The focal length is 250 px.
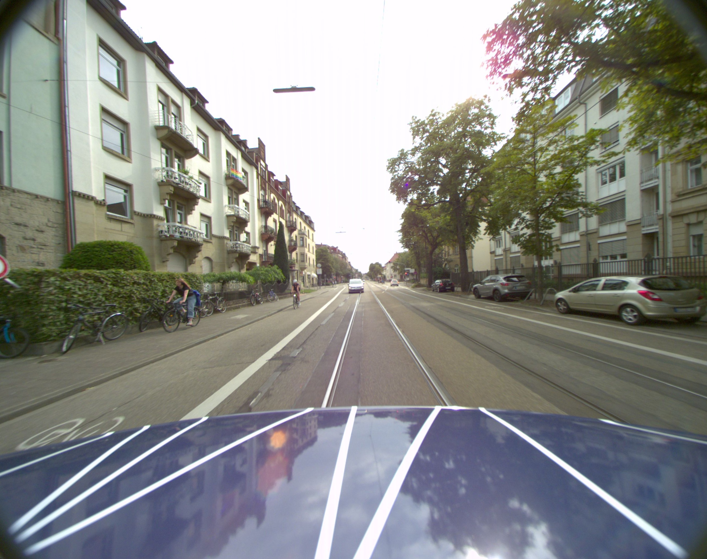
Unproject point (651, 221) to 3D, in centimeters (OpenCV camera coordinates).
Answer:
(1938, -398, 1620)

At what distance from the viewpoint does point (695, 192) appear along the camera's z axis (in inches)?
552

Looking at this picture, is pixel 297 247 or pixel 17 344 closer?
pixel 17 344

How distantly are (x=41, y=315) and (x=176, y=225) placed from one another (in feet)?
38.8

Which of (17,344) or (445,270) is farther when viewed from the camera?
(445,270)

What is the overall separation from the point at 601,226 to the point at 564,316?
53.1 ft

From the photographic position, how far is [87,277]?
664cm

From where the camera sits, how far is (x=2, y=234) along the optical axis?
29.7ft

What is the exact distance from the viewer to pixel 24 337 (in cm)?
553

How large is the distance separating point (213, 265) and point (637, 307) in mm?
25239

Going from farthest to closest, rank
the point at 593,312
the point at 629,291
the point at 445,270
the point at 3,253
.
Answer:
the point at 445,270
the point at 3,253
the point at 593,312
the point at 629,291

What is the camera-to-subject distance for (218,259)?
73.5ft

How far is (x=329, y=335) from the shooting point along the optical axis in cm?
761

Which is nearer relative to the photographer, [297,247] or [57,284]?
[57,284]

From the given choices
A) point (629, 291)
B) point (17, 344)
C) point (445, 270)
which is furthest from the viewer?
point (445, 270)

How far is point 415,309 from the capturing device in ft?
41.4

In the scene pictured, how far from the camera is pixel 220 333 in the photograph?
27.3 feet

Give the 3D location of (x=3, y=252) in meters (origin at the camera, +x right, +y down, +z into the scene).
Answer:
(-12.88, -1.07, 9.10)

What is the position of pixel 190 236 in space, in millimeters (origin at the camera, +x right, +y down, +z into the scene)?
(-12161, -3353, 18323)

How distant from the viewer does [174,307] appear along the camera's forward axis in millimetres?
8221

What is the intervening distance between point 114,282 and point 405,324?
29.3ft

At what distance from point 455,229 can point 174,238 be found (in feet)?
69.5

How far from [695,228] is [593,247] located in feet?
20.2
